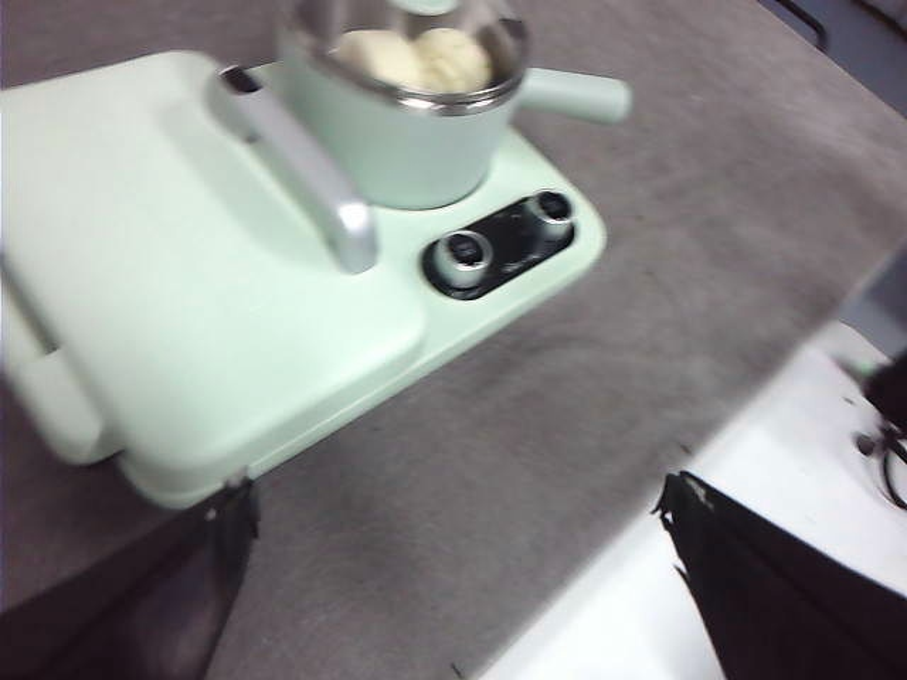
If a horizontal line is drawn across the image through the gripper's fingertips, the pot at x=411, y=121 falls above it.
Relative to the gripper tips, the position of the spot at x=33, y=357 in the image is higher.
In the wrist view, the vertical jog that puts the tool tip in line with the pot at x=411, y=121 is 6.0 centimeters up.
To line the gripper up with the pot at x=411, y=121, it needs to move 3.1 centimeters left.
